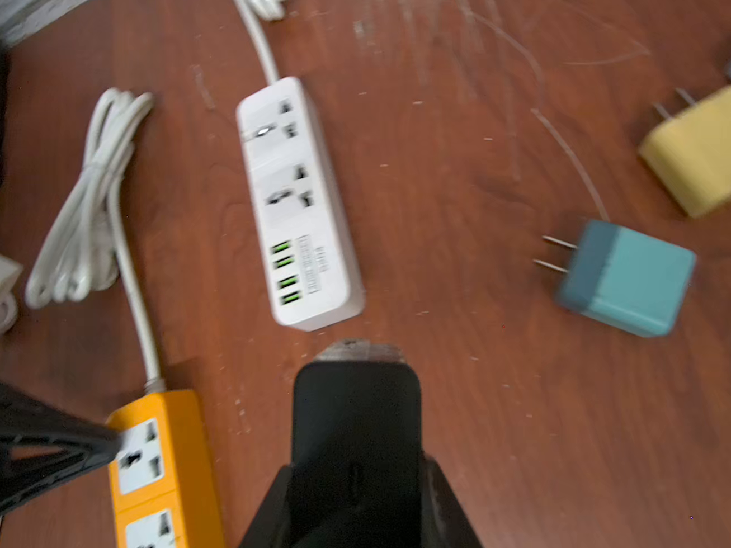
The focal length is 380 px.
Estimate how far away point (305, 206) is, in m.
0.233
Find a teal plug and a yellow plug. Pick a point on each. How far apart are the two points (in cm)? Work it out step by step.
Teal plug: at (623, 283), depth ≈ 17.5 cm
Yellow plug: at (717, 150), depth ≈ 17.6 cm
Offset across the image ≈ 7.3 cm
Depth offset = 17.6 - 17.5 = 0.1 cm
Distance = √(offset across the image² + depth offset²) = √(7.3² + 0.1²) = 7.3 cm
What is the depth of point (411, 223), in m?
0.241
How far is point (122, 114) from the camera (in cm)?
31.2
